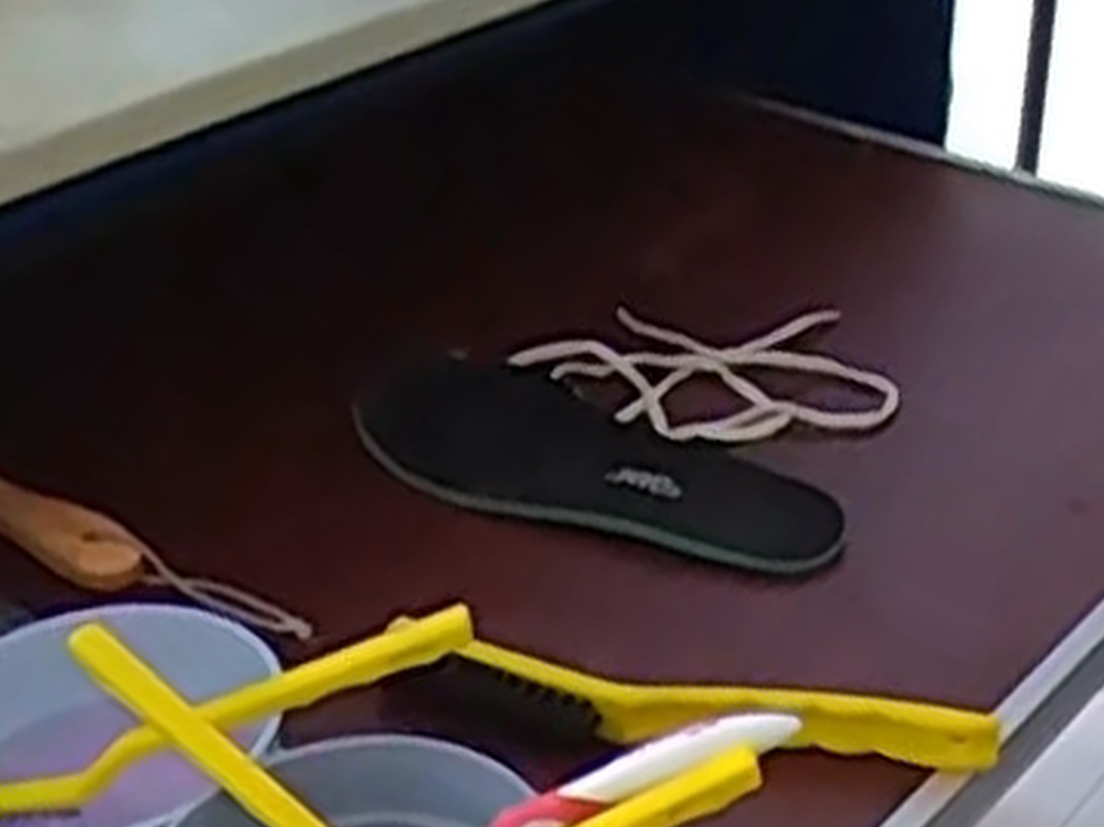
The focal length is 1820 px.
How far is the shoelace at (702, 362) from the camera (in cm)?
83.9
